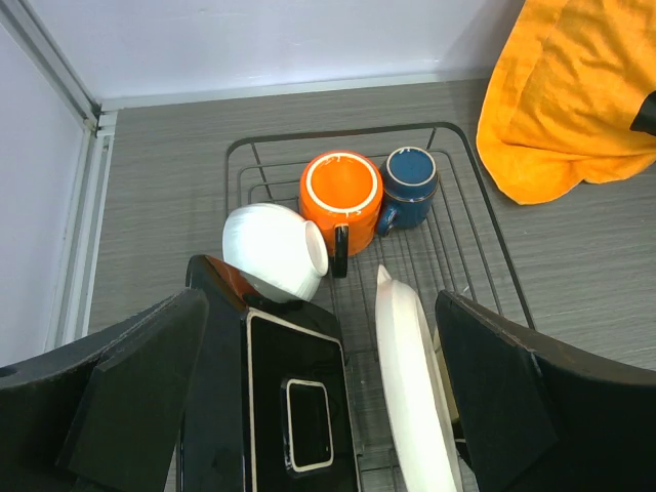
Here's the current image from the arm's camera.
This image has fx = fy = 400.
Euclidean distance the spot at pixel (436, 60) to the spot at pixel (343, 449) (centimetres) ... 55.9
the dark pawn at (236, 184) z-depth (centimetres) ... No dark pawn visible.
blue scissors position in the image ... Blue scissors not found.
